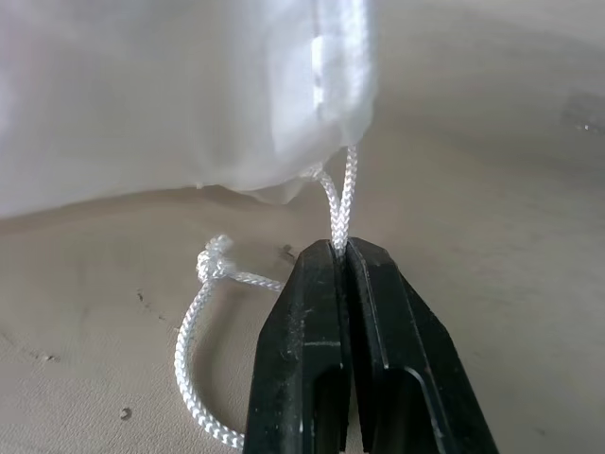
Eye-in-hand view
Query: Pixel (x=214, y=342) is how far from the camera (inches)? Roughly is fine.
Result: Approximately 4 in
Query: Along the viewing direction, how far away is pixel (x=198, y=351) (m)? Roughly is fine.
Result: Approximately 0.10 m
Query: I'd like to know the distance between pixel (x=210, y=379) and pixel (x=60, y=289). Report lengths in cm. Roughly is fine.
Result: Approximately 5 cm
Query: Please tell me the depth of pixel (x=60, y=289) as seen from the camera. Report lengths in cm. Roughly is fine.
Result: Approximately 11 cm
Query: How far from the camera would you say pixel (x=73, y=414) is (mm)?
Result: Approximately 86 mm
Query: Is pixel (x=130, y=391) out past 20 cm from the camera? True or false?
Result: False
